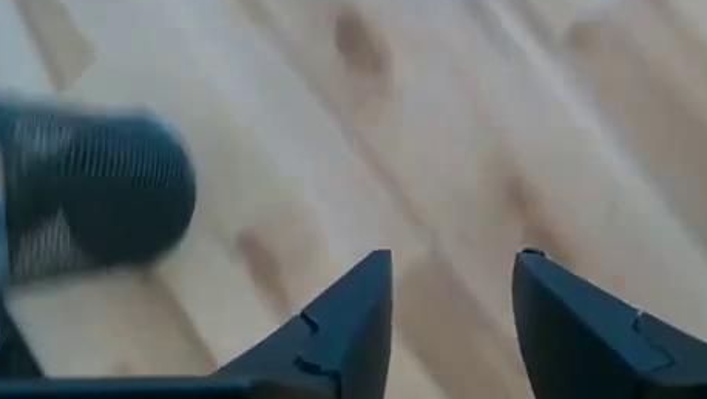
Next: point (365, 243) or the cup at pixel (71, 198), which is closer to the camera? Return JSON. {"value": "cup at pixel (71, 198)"}
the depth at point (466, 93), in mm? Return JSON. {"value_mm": 221}
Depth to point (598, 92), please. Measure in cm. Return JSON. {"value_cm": 20.4}
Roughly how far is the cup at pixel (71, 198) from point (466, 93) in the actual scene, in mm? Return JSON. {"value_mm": 165}
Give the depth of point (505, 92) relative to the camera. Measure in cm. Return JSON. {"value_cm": 21.6}
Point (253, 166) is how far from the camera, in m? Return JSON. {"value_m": 0.256}
